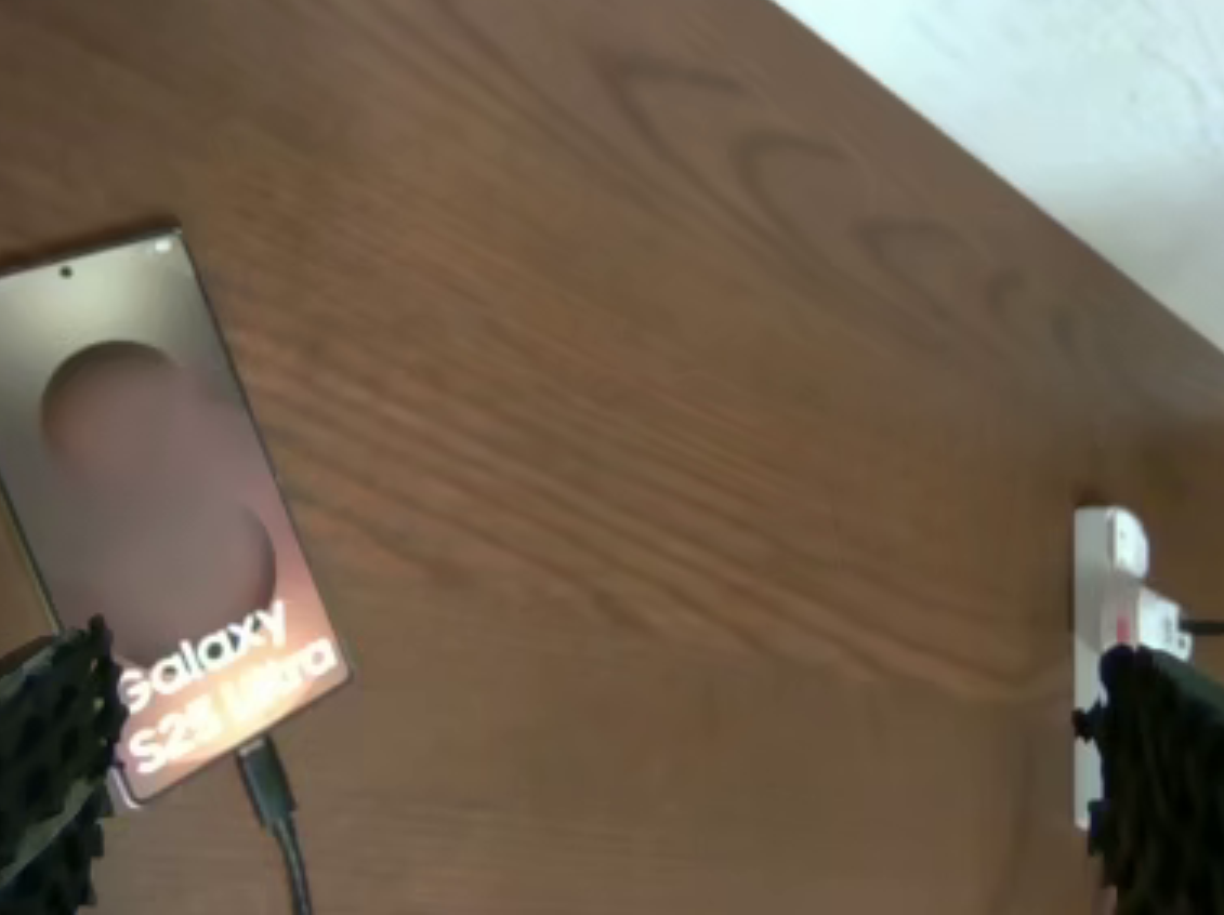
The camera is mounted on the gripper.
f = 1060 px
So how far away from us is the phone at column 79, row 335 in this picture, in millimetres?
roughly 321 millimetres
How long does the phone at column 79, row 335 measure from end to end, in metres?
roughly 0.162 metres
